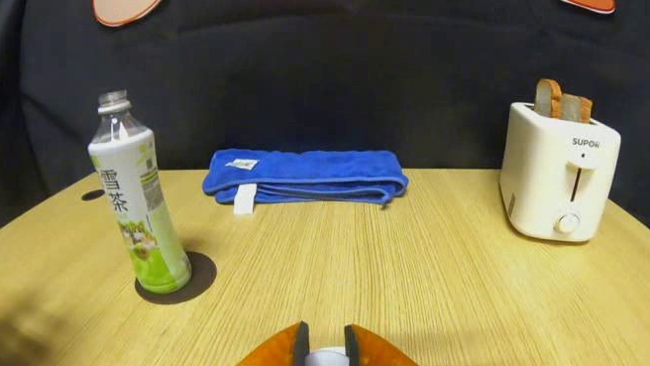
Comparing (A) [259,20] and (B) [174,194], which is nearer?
(A) [259,20]

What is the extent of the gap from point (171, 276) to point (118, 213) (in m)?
0.096

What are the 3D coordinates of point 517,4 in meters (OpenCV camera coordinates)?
(0.349, -0.370, 0.409)

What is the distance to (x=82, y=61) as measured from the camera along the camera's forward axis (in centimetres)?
55.9

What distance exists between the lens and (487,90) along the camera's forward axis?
1.720 feet

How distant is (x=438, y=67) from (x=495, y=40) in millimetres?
131

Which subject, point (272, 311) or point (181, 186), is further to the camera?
point (181, 186)

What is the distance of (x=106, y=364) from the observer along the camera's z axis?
0.605ft

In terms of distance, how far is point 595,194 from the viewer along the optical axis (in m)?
0.296

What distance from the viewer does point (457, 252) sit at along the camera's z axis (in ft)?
1.198

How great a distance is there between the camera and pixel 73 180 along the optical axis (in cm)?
72.8

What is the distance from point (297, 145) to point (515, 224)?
454mm

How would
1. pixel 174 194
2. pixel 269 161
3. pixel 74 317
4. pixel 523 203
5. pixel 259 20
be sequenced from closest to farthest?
pixel 74 317 < pixel 523 203 < pixel 259 20 < pixel 174 194 < pixel 269 161

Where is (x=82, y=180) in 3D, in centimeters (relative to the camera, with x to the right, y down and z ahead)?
(-62.8, -1.4, 65.0)

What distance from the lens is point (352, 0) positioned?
479 mm

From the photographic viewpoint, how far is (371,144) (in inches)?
25.12

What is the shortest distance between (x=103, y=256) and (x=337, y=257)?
0.324 meters
